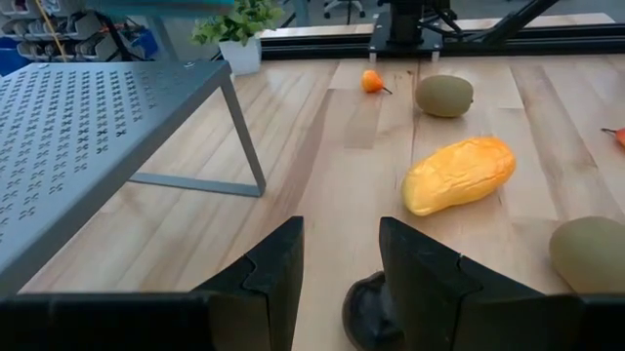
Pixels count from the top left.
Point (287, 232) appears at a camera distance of 9.0cm.
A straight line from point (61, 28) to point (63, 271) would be 294.9cm long.
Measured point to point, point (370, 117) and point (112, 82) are 31.0cm apart.
